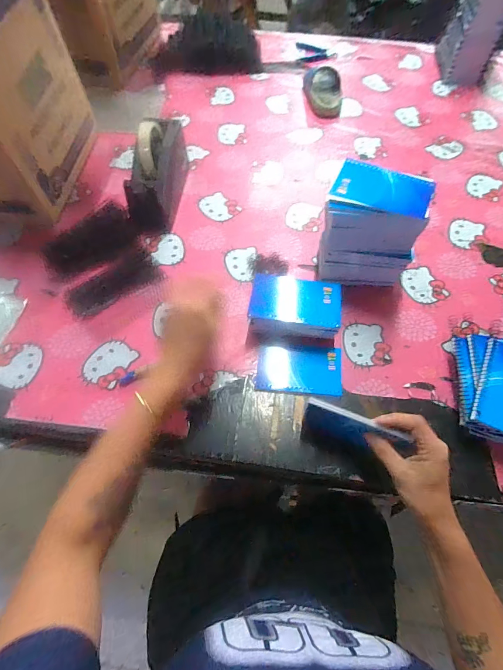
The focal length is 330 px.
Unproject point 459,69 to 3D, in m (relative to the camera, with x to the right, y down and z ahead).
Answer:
(0.524, -0.657, 0.884)

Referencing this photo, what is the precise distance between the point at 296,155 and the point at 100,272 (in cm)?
50.4

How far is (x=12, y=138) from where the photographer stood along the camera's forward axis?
56.7 cm

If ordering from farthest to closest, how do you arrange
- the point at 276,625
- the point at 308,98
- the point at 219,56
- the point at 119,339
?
the point at 219,56
the point at 308,98
the point at 119,339
the point at 276,625

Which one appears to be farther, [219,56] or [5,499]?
[5,499]

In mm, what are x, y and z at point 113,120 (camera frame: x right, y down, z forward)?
(-362, -555, 929)

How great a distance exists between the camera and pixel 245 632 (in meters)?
0.240

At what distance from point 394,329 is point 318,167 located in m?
0.425

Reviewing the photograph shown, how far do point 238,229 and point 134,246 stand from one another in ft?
0.653

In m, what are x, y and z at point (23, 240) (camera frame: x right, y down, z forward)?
(-0.431, -0.173, 0.648)

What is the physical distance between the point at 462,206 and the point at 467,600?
68.6 cm

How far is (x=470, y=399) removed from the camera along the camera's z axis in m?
0.441

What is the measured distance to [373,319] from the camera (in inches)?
21.93

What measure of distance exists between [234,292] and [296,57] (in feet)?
2.667

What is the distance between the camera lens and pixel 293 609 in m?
0.332

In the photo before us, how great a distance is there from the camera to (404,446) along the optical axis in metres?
0.370

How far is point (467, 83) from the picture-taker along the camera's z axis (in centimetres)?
90.2

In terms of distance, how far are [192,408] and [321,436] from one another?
19.4cm

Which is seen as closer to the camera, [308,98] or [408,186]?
[408,186]

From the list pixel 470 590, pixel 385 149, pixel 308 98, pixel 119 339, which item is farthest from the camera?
pixel 308 98

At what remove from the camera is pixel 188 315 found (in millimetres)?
408

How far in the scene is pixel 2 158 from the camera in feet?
1.887

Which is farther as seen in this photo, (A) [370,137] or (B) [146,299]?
(A) [370,137]
